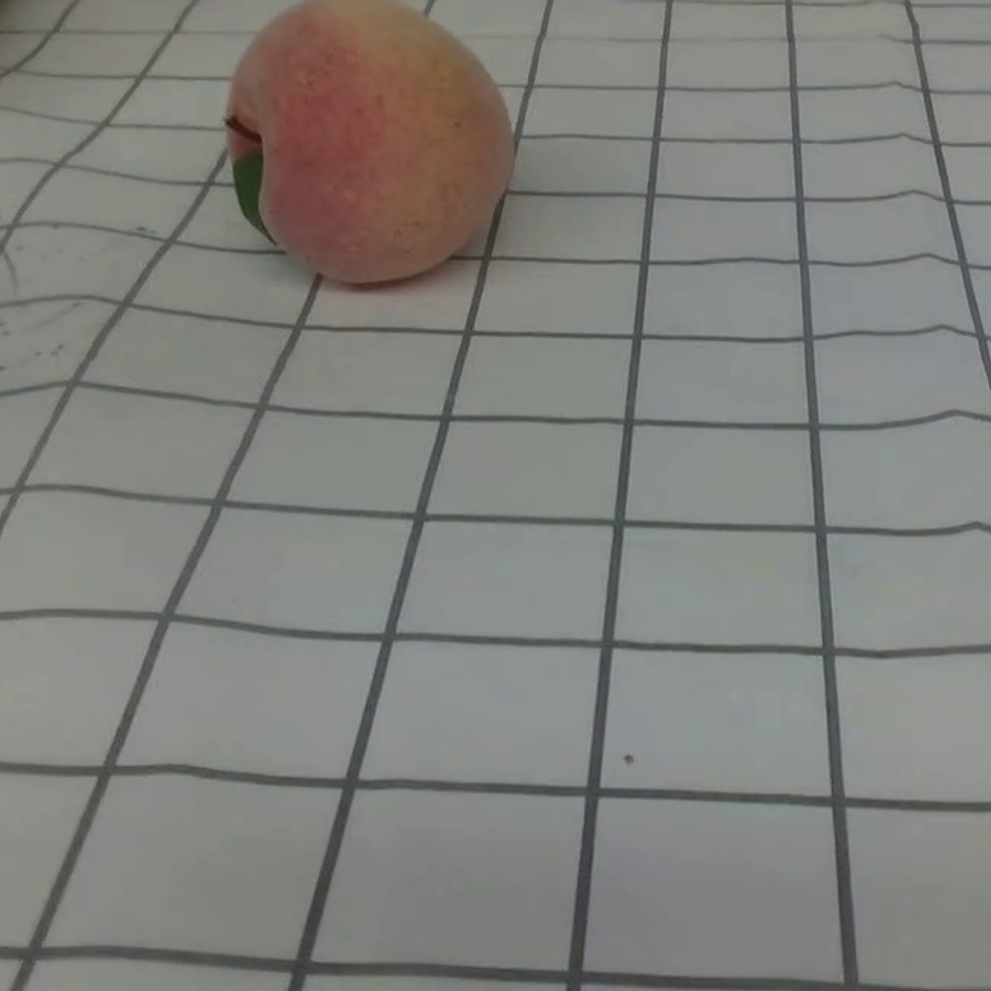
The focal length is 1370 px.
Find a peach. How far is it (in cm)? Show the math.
Position in the image: (369, 126)
Edge pixels: (228, 141), (512, 141)
Size in pixels = 512 - 228 = 284 px
Physical size ~ 7.9 cm
Depth = focal length * physical size / size in pixels = 1370 * 7.9 / 284 = 38.1 cm
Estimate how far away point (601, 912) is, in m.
0.250
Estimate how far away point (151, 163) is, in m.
0.465
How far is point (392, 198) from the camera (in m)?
0.369
